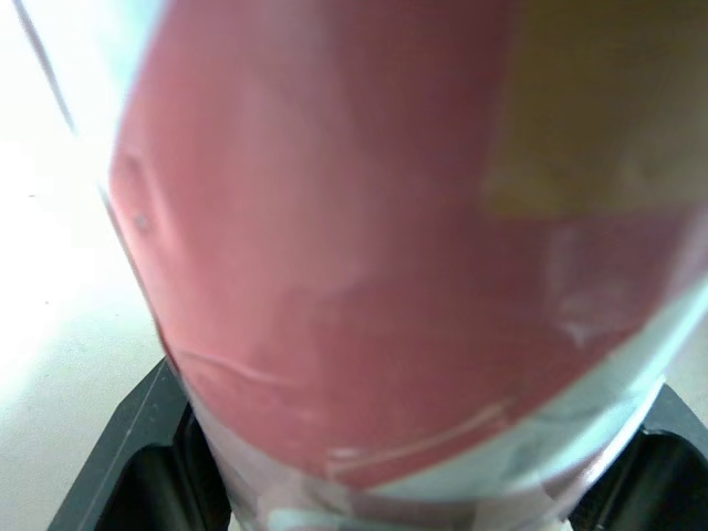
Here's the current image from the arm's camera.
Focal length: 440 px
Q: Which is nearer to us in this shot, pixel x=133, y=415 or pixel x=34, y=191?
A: pixel x=133, y=415
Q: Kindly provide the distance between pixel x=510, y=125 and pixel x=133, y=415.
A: 68 millimetres
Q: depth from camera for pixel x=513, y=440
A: 58 millimetres
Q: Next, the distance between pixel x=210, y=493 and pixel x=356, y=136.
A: 59 millimetres
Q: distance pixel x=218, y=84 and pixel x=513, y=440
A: 63 millimetres
